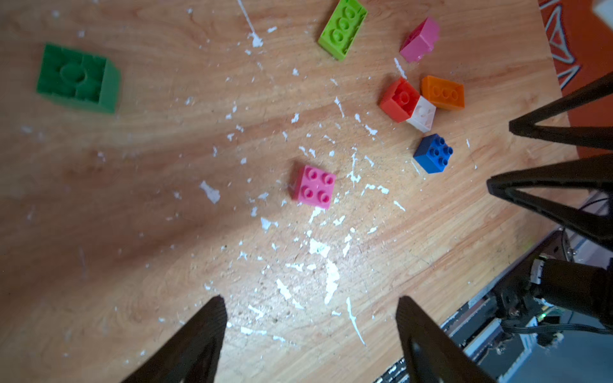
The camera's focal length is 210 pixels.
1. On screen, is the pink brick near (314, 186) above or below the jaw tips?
Above
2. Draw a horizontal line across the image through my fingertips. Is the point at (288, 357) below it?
Yes
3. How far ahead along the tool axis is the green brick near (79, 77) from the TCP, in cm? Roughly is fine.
About 10 centimeters
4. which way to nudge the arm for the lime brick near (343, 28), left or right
Right
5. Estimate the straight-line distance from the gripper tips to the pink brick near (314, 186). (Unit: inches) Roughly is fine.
About 4 inches
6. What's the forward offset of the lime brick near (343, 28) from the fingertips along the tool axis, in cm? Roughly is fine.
About 21 centimeters
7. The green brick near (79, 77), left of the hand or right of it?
Left
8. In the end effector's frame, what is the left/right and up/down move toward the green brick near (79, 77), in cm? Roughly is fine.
Left 15 centimeters, then up 8 centimeters
